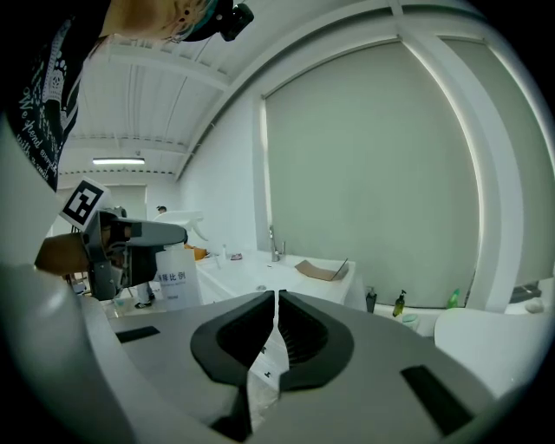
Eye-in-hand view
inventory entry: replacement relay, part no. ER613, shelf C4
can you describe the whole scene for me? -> it's a wide, curved view of a white room with a sloping ceiling, a ceiling light and big pale blinds over the windows. a white counter with a faucet and a brown piece of something on it sits in the middle, with a few bottles off to the right. a gripper's dark jaws are up front, and part of a person in a dark patterned garment shows at the upper left, near a black and white square marker.
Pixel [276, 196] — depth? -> 1.20 m
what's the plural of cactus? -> cacti or cactuses
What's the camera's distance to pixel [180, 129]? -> 1.76 m
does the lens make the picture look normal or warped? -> warped, like a fisheye
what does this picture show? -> a fisheye view past a gripper's dark jaws into a bright white room with a sink, some bottles and large windows covered by blinds.
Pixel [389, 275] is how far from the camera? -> 0.65 m
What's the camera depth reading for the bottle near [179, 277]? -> 0.16 m
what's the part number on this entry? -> the part number is ER613.
